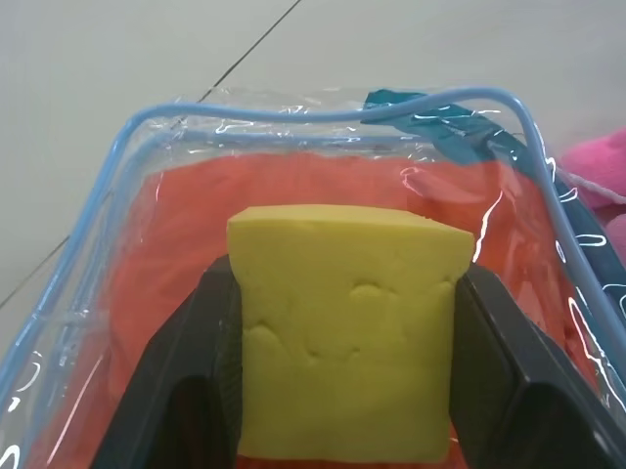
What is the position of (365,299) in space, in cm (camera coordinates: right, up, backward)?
(1.0, -1.2, -7.4)

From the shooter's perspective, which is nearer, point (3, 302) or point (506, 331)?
point (506, 331)

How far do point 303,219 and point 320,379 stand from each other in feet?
0.102

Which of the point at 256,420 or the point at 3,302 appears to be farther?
the point at 3,302

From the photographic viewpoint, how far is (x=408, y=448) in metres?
0.076

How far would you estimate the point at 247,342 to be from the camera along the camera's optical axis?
74 mm

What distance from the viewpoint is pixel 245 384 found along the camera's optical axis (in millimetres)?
74

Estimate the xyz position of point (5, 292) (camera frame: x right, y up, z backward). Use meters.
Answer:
(-0.131, -0.024, -0.161)

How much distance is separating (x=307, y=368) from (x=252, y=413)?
14 millimetres

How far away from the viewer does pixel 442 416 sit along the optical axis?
7.6cm

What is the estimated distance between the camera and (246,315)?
74 mm

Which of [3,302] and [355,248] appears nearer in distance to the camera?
[355,248]

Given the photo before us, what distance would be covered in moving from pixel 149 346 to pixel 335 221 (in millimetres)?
39

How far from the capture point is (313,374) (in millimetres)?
74

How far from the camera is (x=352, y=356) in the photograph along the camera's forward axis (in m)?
0.074

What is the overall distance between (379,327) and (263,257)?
26mm

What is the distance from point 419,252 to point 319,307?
2.2 centimetres

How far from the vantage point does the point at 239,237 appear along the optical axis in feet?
0.242

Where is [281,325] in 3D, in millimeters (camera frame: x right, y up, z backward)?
(-6, -17, -74)

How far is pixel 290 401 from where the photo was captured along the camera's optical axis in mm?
74

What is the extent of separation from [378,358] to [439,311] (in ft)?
0.050
